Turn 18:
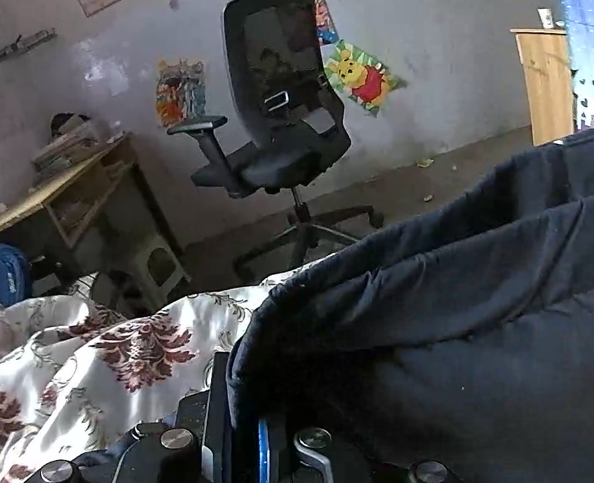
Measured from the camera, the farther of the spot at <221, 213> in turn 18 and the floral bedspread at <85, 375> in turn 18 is the spot at <221, 213> in turn 18.
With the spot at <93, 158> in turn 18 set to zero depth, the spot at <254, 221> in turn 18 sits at 92.2 cm.
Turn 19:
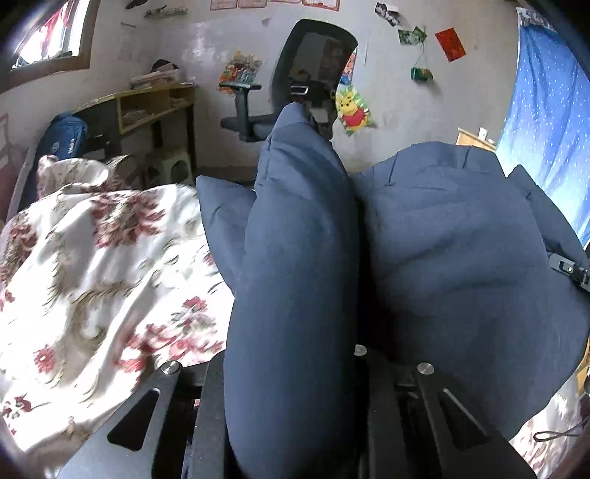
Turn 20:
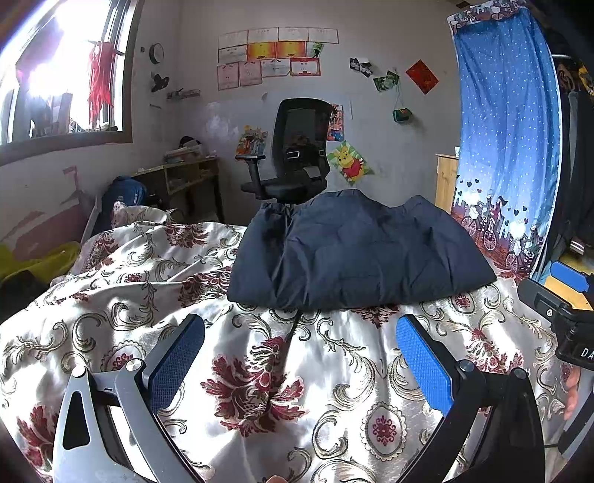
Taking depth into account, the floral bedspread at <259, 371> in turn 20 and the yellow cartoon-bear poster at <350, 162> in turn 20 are 204.9 cm apart.
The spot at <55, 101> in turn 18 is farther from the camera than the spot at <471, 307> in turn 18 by 138.2 cm.
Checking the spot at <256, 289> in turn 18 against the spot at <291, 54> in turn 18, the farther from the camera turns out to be the spot at <291, 54> in turn 18.
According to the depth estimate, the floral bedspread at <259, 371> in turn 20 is 27.2 cm from the camera.
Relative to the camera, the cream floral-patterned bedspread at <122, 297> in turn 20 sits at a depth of 27.9 cm.
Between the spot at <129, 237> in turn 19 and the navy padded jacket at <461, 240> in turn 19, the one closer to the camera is the navy padded jacket at <461, 240> in turn 19.
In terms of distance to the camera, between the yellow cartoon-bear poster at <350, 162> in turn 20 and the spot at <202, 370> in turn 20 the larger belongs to the yellow cartoon-bear poster at <350, 162> in turn 20.
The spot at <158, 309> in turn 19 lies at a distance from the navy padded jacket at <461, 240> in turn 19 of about 30.4 cm.
